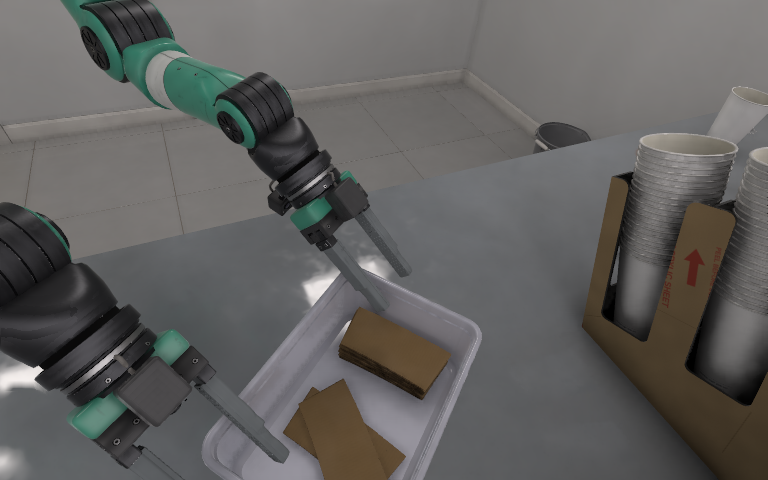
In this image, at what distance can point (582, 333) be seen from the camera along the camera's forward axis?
57.2cm

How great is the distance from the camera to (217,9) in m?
2.12

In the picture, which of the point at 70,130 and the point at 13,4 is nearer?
the point at 13,4

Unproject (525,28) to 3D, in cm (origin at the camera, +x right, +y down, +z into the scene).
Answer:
(84.8, -126.7, 247.3)

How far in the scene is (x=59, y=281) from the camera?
0.894 feet

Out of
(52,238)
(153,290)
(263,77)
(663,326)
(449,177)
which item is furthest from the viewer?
(449,177)

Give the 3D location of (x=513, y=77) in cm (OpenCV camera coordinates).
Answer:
(83.5, -104.7, 266.0)

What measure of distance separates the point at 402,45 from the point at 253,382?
2724mm

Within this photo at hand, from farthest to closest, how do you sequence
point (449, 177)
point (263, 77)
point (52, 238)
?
point (449, 177)
point (263, 77)
point (52, 238)

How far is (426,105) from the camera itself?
2.81 meters

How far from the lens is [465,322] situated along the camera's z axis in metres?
0.46

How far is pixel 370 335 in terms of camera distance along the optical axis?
1.658ft

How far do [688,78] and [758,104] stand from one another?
3.636 feet

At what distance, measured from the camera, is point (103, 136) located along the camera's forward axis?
223.6 cm

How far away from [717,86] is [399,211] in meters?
1.73

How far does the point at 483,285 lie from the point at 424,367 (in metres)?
0.19

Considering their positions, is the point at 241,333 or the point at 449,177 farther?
the point at 449,177

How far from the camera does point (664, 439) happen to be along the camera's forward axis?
0.48 m

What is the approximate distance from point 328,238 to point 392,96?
8.587 feet

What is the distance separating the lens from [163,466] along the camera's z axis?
0.965 feet

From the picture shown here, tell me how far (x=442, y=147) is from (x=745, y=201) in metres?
2.14

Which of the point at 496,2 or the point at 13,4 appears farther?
the point at 496,2

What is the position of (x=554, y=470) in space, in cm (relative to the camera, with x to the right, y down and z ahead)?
(18.4, 24.8, 44.5)
